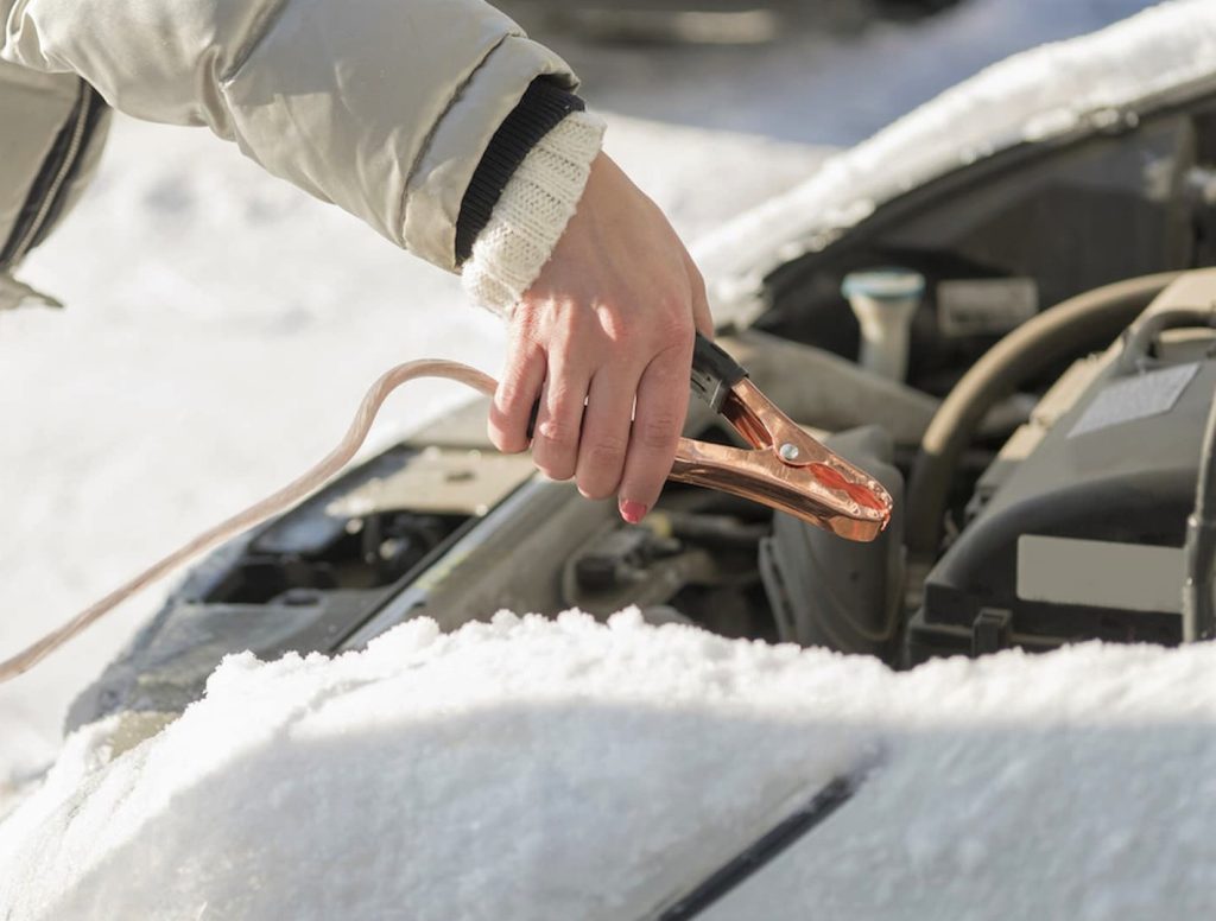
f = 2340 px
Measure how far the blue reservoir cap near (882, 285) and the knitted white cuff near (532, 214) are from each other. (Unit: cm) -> 59.3
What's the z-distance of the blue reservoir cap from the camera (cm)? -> 133.1
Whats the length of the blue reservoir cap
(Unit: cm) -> 4.7
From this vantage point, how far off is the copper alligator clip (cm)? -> 84.3
